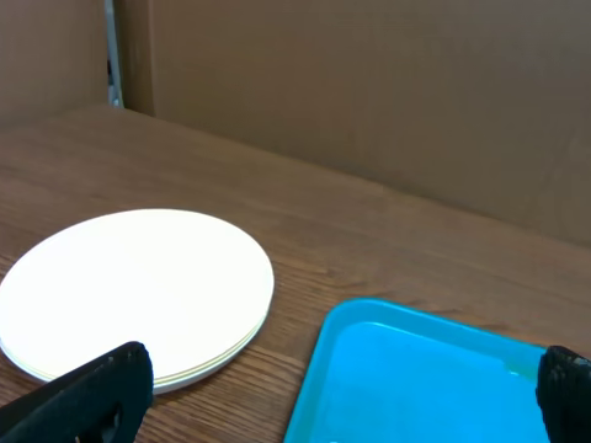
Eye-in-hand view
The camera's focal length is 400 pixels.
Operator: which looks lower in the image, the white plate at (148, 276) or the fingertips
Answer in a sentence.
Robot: The fingertips are lower in the image.
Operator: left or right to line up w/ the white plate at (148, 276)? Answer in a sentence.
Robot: In the photo, the white plate at (148, 276) is found to the left of the gripper.
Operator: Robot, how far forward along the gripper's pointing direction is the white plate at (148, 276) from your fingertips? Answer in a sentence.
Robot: Looking down the gripper's axis, the fingertips are behind the white plate at (148, 276) by 8.1 in.
